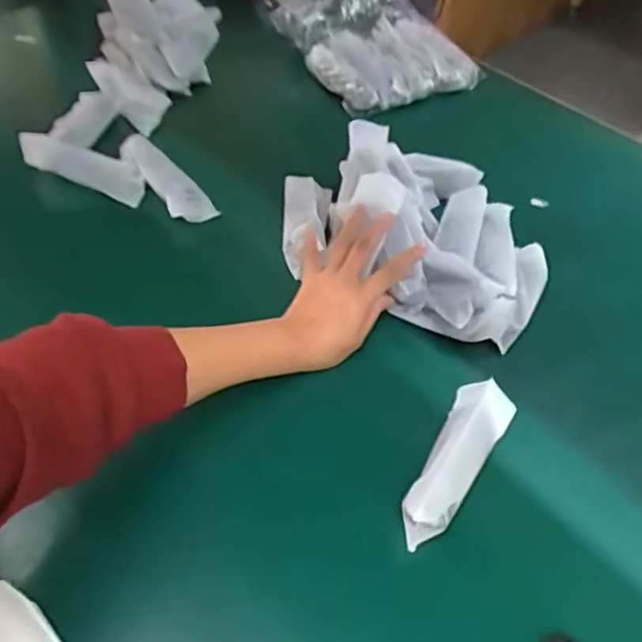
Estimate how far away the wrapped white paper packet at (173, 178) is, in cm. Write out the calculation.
Endpoints: (128, 136), (204, 222)
Physical span ≈ 13.5 cm
Span in the image = √((204 - 128)² + (222 - 136)²) = 115 px
Focal length ≈ 630 px
Depth = focal length · physical span / span in the image = 630 · 13.5 / 115 = 74.0 cm
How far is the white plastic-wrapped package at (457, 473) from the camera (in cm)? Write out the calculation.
Endpoints: (497, 384), (407, 548)
Physical span ≈ 15.2 cm
Span in the image = √((497 - 407)² + (548 - 384)²) = 187 px
Depth = focal length · physical span / span in the image = 630 · 15.2 / 187 = 51.2 cm
